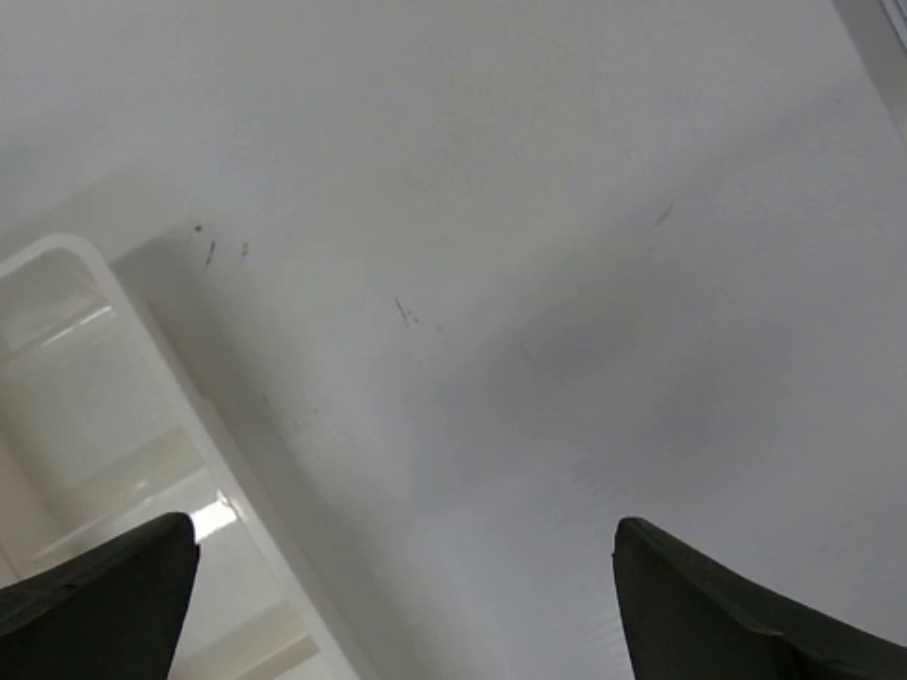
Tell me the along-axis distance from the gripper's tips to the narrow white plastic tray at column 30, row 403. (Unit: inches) approx. 5.0 inches
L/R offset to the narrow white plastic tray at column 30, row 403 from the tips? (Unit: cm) left by 16.4 centimetres
